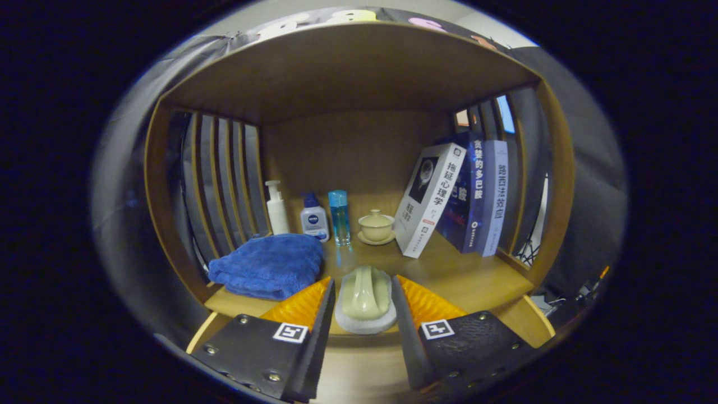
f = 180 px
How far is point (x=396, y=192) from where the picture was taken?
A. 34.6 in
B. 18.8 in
B

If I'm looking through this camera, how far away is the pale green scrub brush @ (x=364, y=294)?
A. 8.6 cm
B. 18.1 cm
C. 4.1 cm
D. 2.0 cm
B

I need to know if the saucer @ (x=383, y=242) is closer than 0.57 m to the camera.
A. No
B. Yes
B

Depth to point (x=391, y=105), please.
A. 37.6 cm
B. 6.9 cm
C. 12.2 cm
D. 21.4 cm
A

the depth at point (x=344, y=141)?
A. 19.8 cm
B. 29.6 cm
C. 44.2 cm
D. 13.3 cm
C

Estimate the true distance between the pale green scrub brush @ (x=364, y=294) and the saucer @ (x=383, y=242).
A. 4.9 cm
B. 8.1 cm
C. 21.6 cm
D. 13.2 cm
C

